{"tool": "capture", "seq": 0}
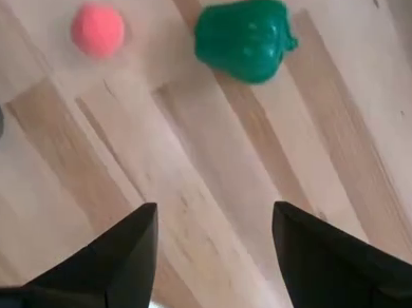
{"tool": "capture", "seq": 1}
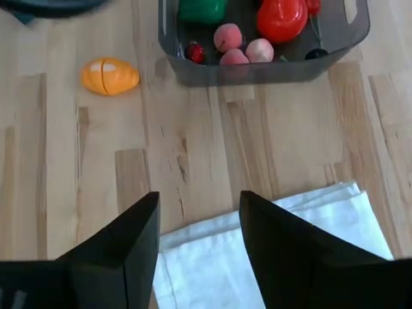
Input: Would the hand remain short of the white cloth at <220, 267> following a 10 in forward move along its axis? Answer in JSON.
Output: {"result": false}
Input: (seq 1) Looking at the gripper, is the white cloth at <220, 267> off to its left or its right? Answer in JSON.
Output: {"result": "right"}
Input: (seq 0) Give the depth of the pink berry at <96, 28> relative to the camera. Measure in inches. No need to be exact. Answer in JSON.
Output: {"result_in": 8}
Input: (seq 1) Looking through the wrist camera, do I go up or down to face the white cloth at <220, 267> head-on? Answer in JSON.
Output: {"result": "down"}
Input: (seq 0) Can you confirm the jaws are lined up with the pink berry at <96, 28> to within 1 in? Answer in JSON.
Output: {"result": false}
